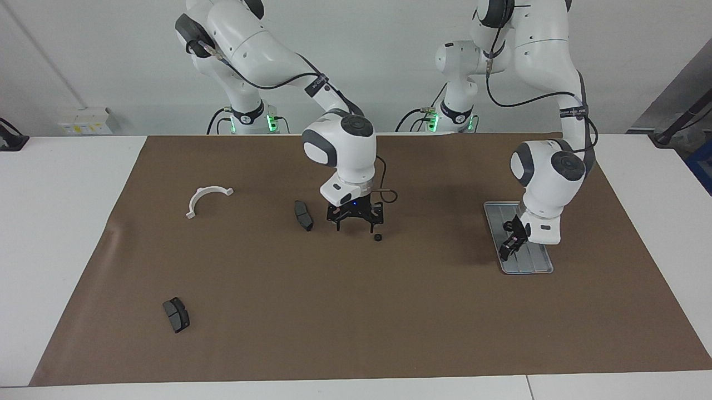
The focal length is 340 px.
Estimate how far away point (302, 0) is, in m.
1.465
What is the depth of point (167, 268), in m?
0.925
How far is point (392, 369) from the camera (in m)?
0.791
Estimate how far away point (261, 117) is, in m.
1.322
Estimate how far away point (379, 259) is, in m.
0.953
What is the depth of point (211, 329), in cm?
83.5
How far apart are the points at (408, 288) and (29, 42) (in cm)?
197.0
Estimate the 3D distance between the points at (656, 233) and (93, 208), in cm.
169.9
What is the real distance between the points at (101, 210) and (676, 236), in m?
1.725
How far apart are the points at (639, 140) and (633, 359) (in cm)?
83.9
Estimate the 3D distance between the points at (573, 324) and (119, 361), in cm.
110.0
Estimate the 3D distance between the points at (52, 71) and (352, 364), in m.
1.980
